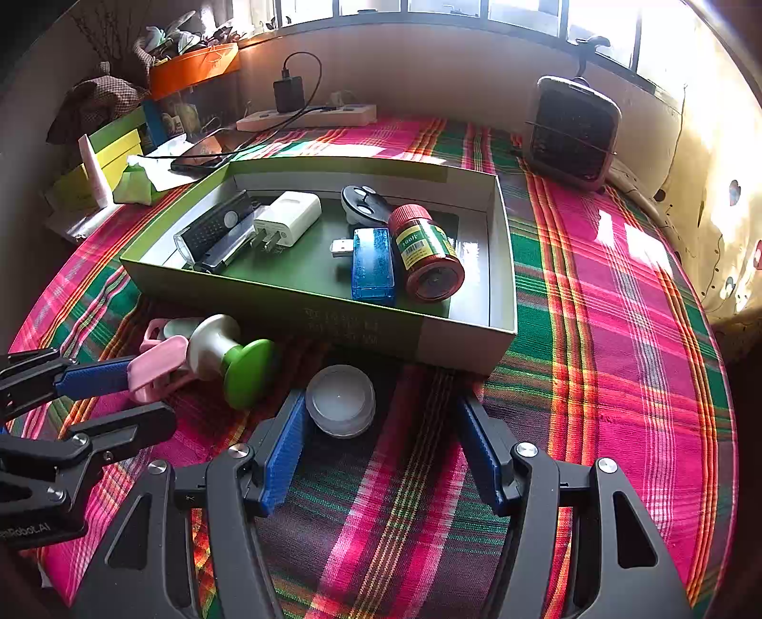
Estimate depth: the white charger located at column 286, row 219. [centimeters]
Around 17.7 cm.
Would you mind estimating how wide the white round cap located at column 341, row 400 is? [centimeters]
Around 2.7 cm.
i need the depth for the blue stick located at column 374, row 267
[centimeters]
Around 15.5 cm.
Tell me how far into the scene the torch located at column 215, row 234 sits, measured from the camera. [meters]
Around 0.182 m.
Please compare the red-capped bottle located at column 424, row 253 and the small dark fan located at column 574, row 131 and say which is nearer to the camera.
The red-capped bottle.
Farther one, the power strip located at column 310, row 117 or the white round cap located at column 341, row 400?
The power strip.
